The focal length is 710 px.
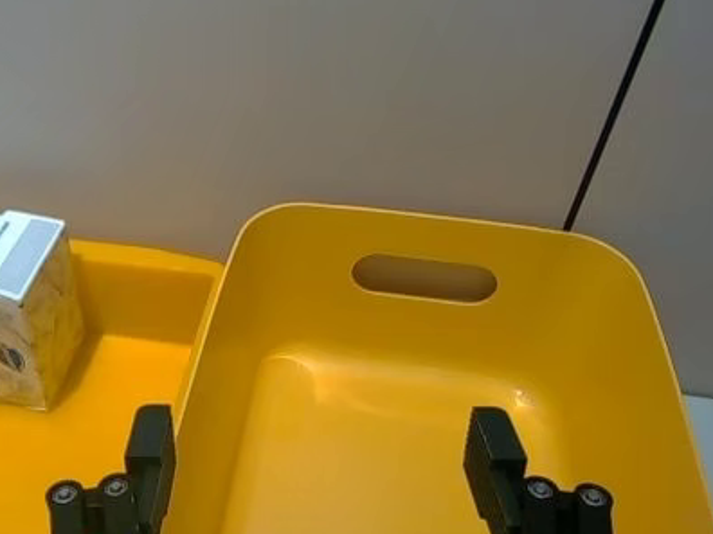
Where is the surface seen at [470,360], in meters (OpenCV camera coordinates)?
(0.069, 0.058, 0.442)

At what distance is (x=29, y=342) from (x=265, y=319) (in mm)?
133

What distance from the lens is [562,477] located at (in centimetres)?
40.7

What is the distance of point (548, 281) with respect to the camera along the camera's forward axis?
0.396m

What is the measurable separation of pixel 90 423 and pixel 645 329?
0.985 ft

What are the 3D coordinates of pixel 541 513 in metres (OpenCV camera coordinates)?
(0.037, 0.050, 0.145)

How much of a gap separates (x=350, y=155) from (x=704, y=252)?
0.623ft

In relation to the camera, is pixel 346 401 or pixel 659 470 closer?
pixel 659 470

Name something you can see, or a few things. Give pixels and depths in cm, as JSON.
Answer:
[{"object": "handle cut-out", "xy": [424, 279], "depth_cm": 41.2}]

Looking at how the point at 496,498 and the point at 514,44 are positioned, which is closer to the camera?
the point at 496,498

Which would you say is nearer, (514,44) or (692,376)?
(514,44)

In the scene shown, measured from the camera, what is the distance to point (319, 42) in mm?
319

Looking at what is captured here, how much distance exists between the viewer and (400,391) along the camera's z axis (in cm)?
43.8

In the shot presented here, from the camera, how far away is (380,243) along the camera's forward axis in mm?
388

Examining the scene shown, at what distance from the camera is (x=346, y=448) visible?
40.7cm

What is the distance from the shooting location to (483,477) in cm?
16.1

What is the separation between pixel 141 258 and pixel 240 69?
0.133 m

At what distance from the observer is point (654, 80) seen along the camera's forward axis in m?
0.319
